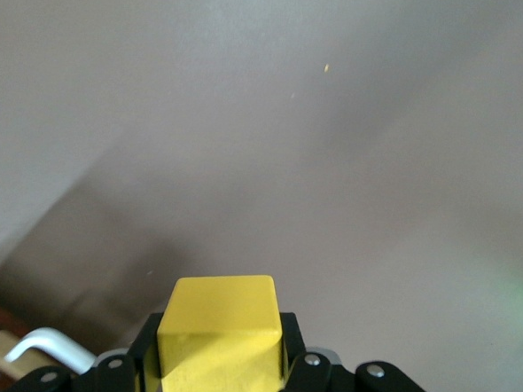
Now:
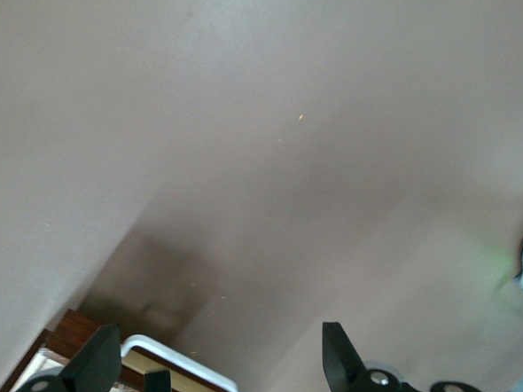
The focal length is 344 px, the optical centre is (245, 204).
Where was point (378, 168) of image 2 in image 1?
[412, 155]
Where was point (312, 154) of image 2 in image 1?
[332, 121]
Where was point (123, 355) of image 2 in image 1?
[14, 357]
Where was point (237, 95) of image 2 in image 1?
[246, 21]
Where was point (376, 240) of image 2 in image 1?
[394, 250]
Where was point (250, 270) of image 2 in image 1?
[228, 265]
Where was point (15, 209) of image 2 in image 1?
out of view
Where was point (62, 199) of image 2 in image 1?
out of view
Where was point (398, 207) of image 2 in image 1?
[428, 211]
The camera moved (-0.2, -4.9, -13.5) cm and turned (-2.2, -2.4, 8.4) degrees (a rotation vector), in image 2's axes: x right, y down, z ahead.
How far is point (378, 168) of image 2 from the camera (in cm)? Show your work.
Match in image 1: (412, 155)
Lens distortion: small
Without the rotation = (412, 155) rotated by (2.2, 2.4, -8.4) degrees = (421, 115)
Shift in y = 115 − 168 = -53 px
Pixels from centre = 115 − 204 = -89 px
Depth = (focal length × move down − pixels from centre × move ahead) ÷ shift = (344 × (-4.9) − (-89) × (-13.5)) ÷ (-53) = (-1685.6 − 1201.5) ÷ (-53) = -2887.1 ÷ (-53) = 54.5 cm
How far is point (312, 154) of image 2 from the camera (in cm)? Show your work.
Match in image 1: (332, 121)
Lens distortion: small
Without the rotation = (332, 121) rotated by (2.2, 2.4, -8.4) degrees = (334, 93)
Shift in y = 93 − 154 = -61 px
Pixels from centre = 93 − 204 = -111 px
Depth = (focal length × move down − pixels from centre × move ahead) ÷ shift = (344 × (-4.9) − (-111) × (-13.5)) ÷ (-61) = (-1685.6 − 1498.5) ÷ (-61) = -3184.1 ÷ (-61) = 52.2 cm
